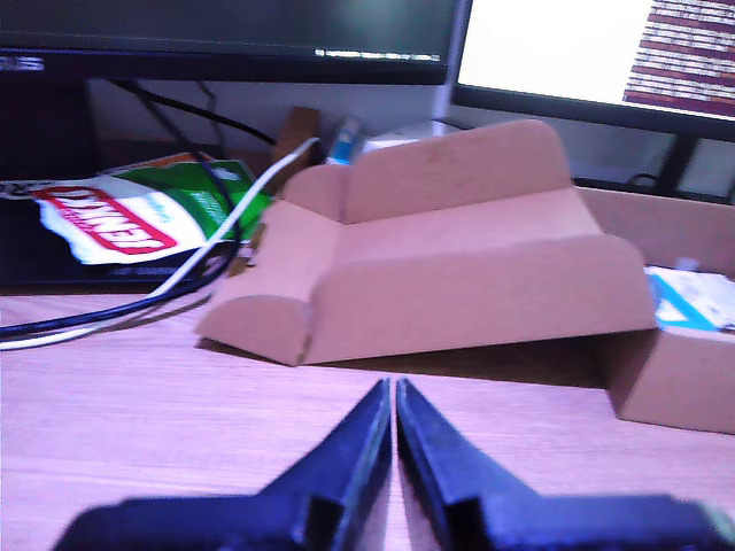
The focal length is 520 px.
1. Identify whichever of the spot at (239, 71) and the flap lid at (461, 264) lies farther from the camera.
the spot at (239, 71)
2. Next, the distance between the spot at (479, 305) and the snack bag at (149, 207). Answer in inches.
10.7 inches
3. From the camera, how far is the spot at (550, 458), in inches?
10.9 inches
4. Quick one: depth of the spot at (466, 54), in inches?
17.6 inches
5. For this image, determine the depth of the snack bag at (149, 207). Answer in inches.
15.8 inches
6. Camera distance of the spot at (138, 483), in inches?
9.5 inches
